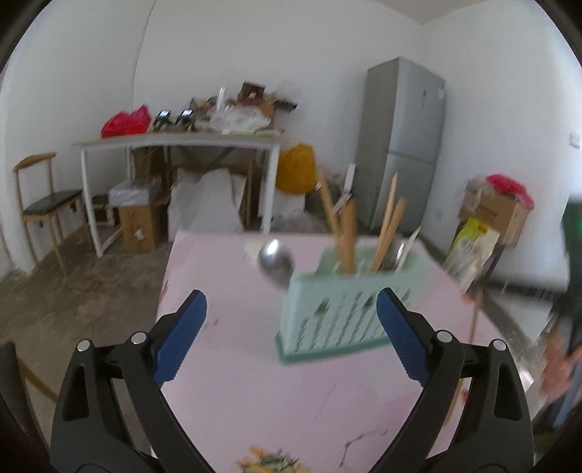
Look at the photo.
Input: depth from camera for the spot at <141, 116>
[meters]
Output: 0.86 meters
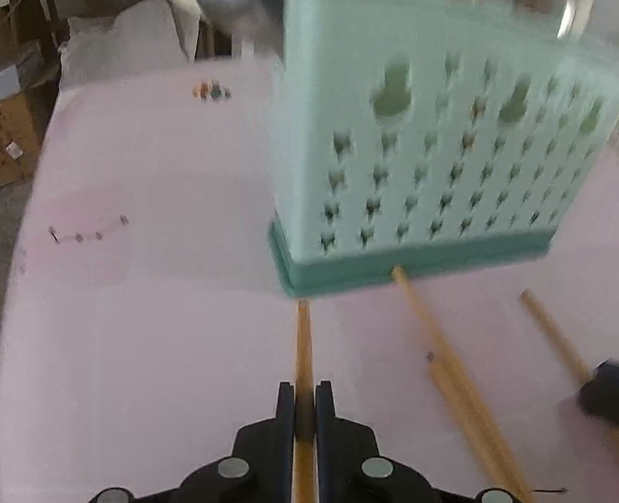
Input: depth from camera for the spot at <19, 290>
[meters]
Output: 0.18 meters
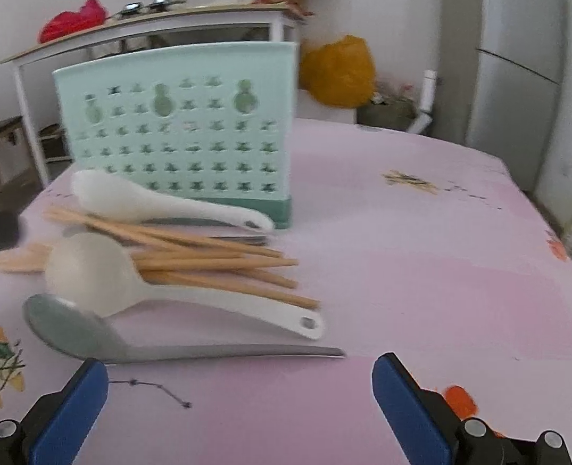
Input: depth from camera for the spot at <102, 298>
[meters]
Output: 0.18 meters
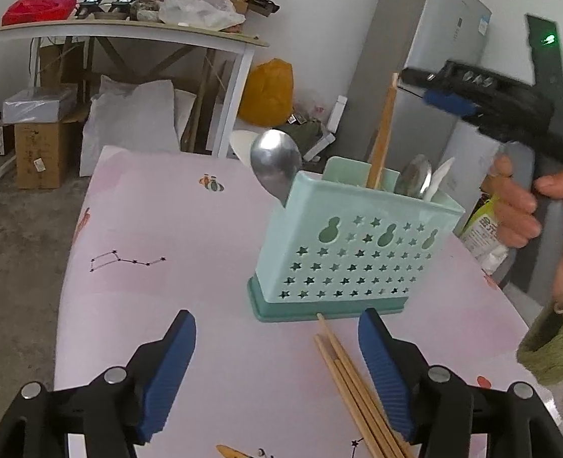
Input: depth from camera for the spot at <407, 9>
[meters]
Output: 1.47 meters
